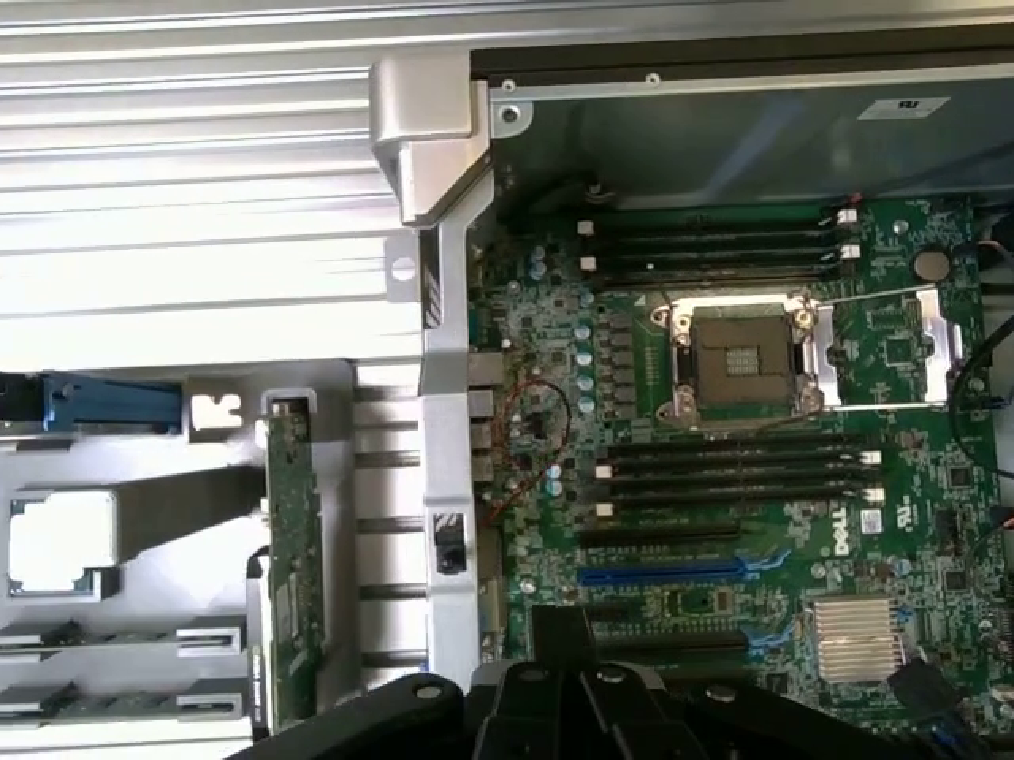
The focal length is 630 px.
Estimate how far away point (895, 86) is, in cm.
21.9
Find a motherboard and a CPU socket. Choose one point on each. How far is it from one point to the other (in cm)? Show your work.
Motherboard: at (720, 466), depth ≈ 35.6 cm
CPU socket: at (751, 363), depth ≈ 36.1 cm
Gap in the image plane ≈ 6.2 cm
Depth gap = 36.1 - 35.6 = 0.5 cm
Straight-line distance = √(gap in the image plane² + depth gap²) = √(6.2² + 0.5²) = 6.2 cm
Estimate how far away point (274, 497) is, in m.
0.29
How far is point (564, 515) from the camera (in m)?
0.36
